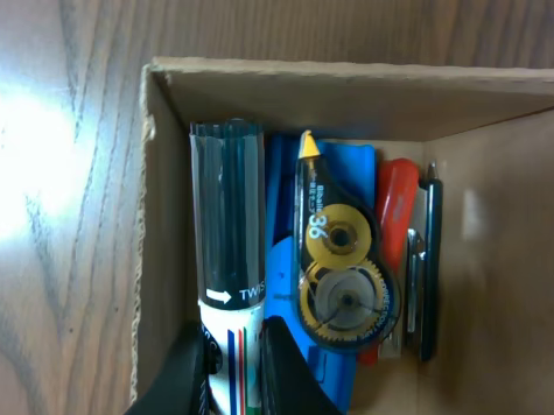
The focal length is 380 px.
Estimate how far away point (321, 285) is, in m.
0.163
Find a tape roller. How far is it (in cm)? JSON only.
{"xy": [345, 290], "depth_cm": 16.4}
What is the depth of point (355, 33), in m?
0.205
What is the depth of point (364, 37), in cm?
20.5
